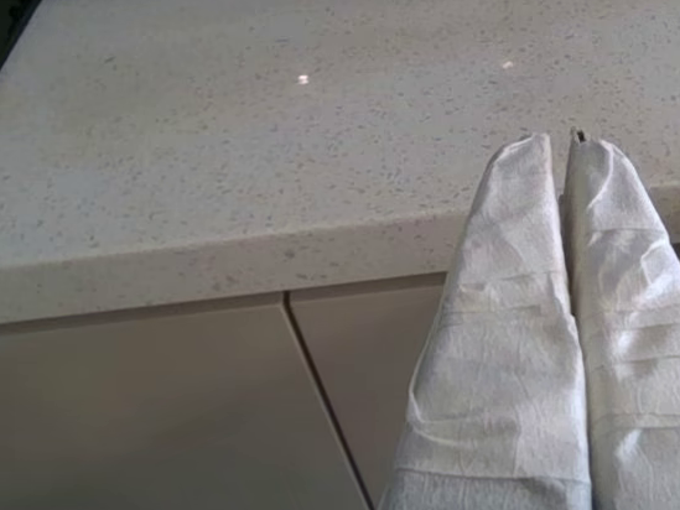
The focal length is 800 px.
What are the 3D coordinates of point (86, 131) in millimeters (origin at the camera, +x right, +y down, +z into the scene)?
(-129, -65, 438)

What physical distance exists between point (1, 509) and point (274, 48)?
339 millimetres

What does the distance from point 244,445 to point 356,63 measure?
0.763 feet

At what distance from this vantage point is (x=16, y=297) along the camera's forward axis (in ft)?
1.29

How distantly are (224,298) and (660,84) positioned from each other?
0.24 metres

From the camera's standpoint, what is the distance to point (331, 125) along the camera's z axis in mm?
402

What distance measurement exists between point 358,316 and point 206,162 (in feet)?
0.35

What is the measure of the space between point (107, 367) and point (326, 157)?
161 mm

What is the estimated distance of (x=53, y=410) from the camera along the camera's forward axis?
465 mm

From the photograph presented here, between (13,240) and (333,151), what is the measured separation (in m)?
0.15

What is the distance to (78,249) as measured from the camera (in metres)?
0.38

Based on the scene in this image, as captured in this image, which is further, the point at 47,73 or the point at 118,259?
the point at 47,73

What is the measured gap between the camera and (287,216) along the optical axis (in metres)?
0.37

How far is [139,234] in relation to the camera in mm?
377

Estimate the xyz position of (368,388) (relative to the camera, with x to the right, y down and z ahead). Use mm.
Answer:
(18, 74, 454)

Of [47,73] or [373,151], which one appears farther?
[47,73]

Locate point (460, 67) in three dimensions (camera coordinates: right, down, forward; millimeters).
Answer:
(65, -100, 415)

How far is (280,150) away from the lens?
0.40 metres

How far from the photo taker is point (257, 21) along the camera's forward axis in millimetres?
482

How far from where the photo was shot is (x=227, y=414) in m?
0.47
